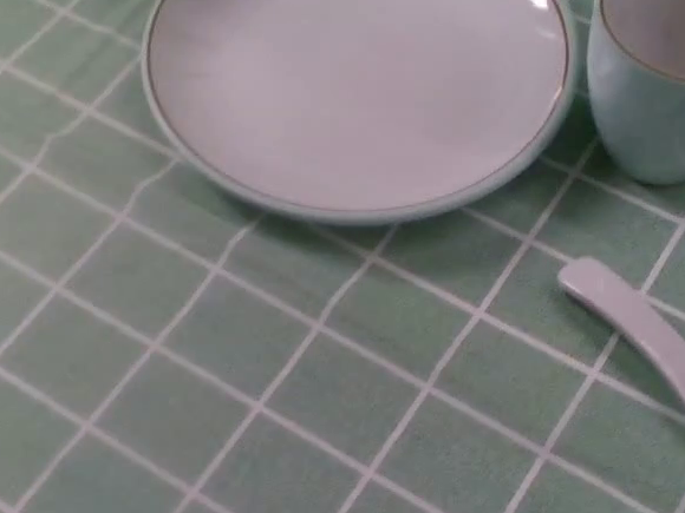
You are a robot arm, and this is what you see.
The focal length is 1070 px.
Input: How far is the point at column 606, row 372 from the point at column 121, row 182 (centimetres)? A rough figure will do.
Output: approximately 21 centimetres
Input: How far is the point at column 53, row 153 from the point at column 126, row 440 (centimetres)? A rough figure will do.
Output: approximately 14 centimetres
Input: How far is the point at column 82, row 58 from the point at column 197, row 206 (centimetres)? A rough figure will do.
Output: approximately 10 centimetres
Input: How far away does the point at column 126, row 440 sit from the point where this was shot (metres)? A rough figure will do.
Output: approximately 0.39 metres
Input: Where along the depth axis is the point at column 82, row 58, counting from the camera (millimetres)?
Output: approximately 488 millimetres
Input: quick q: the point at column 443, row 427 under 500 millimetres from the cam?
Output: yes
